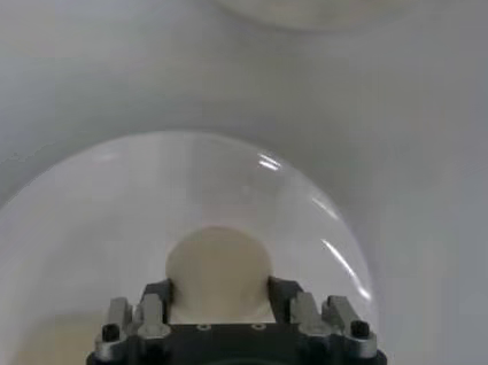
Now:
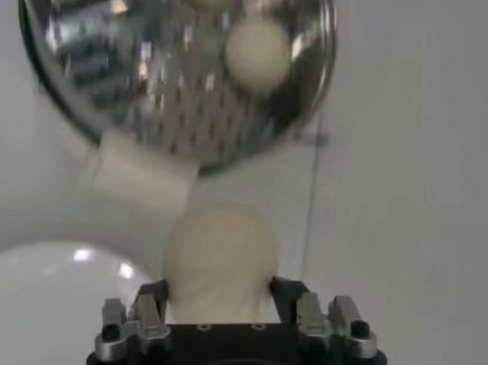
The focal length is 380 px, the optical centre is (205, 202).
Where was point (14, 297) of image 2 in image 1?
[108, 236]
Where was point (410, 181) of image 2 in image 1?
out of view
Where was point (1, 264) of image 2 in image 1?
[82, 181]
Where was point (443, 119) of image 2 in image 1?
out of view
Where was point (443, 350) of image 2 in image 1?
out of view
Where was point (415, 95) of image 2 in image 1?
out of view
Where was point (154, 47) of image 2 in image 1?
out of view
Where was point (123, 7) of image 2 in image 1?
out of view
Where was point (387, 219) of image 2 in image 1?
out of view
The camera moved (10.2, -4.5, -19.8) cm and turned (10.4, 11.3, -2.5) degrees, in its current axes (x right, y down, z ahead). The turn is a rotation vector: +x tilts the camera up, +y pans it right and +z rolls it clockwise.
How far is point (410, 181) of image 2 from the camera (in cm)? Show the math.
Match in image 1: out of view, so can't triangulate
Depth by eye: about 67.4 cm
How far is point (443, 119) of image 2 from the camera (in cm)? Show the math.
Match in image 1: out of view, so can't triangulate
Depth by eye: about 70.3 cm
